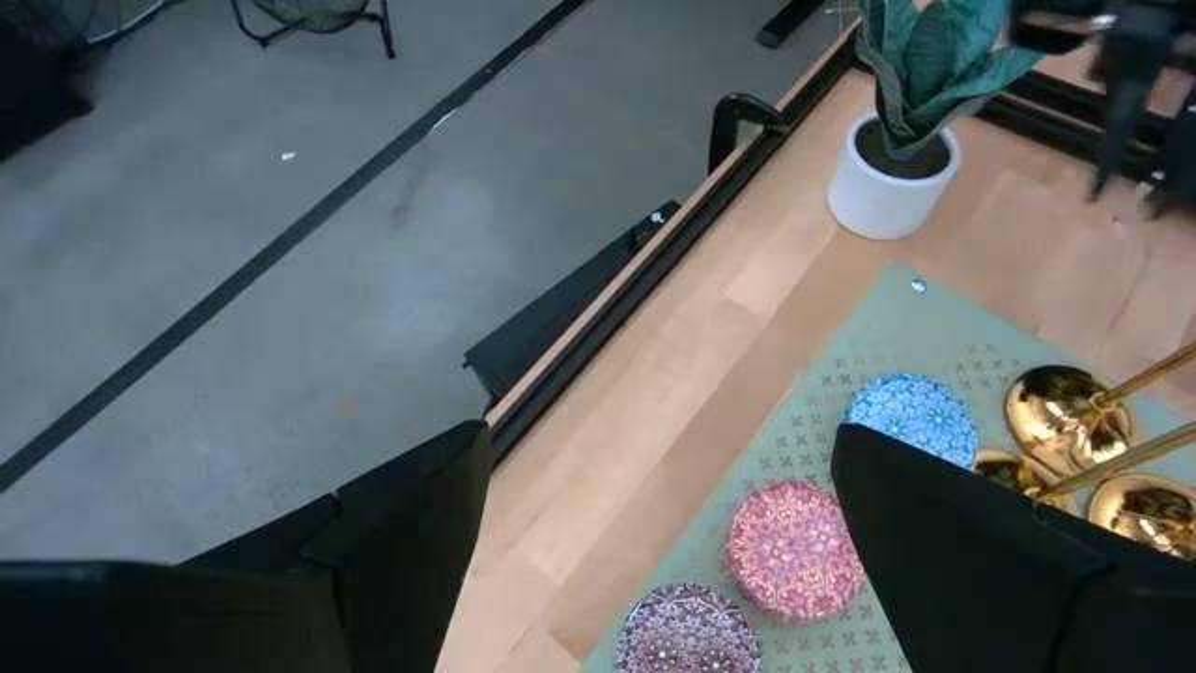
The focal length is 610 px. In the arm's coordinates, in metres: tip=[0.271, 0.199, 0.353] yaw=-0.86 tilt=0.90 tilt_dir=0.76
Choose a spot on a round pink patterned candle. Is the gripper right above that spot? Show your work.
Round pink patterned candle: pixel (791, 552)
Where the gripper would land: (650, 606)
Offset right in the image ≈ 0.066 m
Offset up in the image ≈ 0.023 m
Image right, in the arm's axes = (cos(yaw), sin(yaw)) = (cos(-0.86), sin(-0.86)) = (0.652, -0.758)
Image up, in the arm's axes = (-sin(yaw), cos(yaw)) = (0.758, 0.652)
Move = offset right × image right + offset up × image up = 0.066 × (0.652, -0.758) + 0.023 × (0.758, 0.652) = (0.060, -0.035) m
Target = tip + move = (0.271, 0.199) + (0.060, -0.035) = (0.331, 0.164) m
Length of the move = √(0.060² + (-0.035)²) = 0.069 m
Lined up (within 0.02 m)? 0.069 ≥ 0.02, so no
